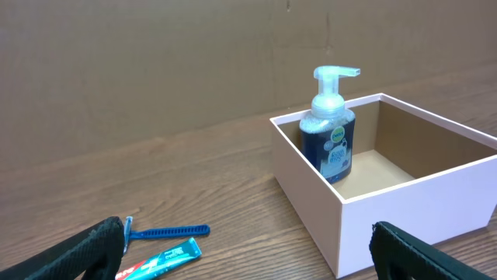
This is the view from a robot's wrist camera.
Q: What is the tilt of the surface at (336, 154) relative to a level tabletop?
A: 87°
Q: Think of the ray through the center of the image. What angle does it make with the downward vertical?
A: 62°
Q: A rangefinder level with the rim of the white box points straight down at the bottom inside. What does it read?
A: 10.2 cm
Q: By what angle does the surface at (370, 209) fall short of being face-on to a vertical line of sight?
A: 89°
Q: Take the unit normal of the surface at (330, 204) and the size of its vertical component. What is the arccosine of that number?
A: 90°
